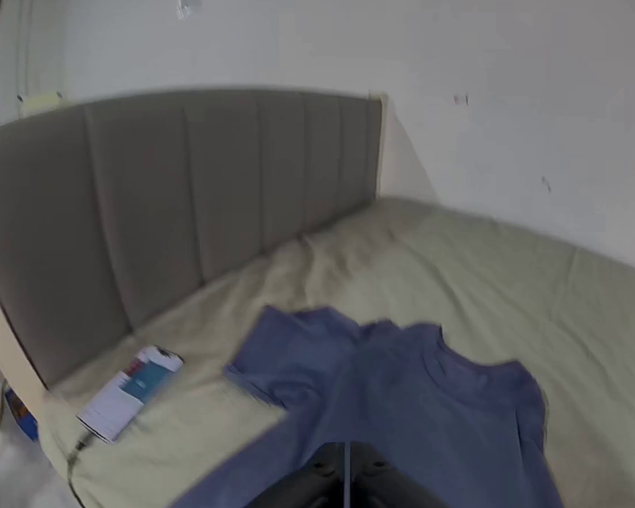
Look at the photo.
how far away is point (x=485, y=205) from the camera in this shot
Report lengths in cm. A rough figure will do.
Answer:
103 cm
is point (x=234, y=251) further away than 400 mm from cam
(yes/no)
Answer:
yes
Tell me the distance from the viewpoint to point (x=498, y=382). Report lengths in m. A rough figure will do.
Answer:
0.35 m
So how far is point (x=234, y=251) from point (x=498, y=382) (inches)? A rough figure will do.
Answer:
20 in
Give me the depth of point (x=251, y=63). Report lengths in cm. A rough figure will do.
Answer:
132 cm
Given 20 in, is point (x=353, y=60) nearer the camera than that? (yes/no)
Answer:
no
